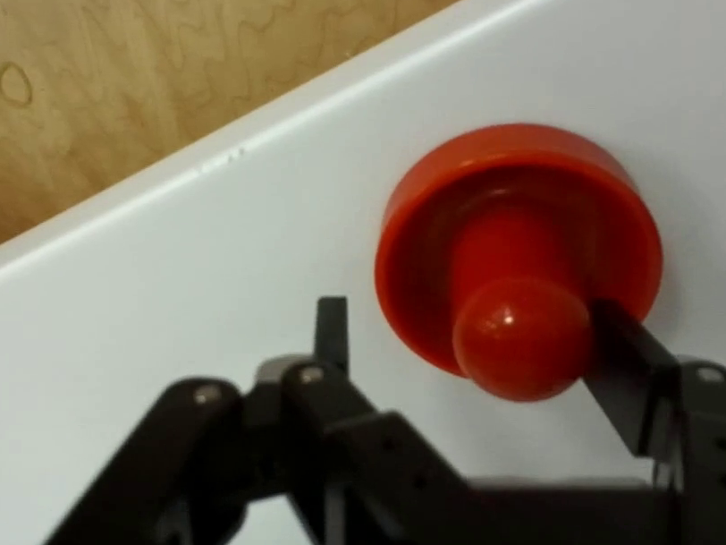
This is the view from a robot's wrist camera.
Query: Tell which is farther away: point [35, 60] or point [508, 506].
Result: point [35, 60]
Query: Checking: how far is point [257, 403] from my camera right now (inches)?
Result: 4.8
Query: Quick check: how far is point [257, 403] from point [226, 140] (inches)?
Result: 3.2
